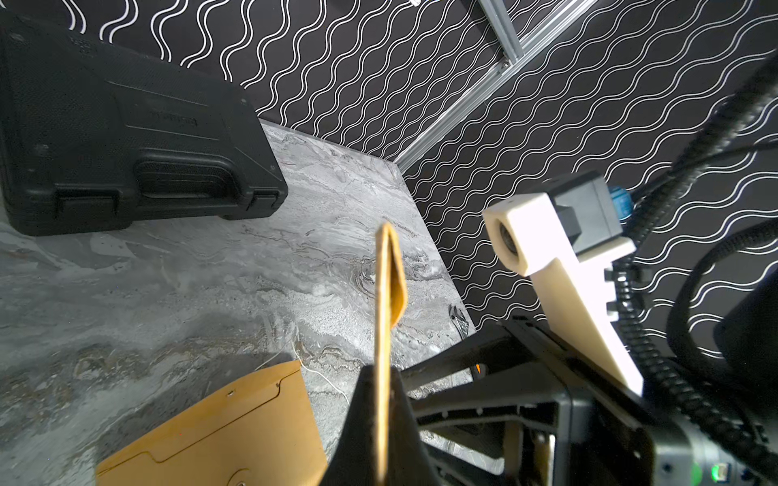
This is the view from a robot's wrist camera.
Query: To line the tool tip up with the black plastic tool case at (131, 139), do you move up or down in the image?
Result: up
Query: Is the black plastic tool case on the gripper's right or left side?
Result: left
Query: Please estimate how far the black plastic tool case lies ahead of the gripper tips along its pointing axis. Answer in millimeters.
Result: about 192 mm
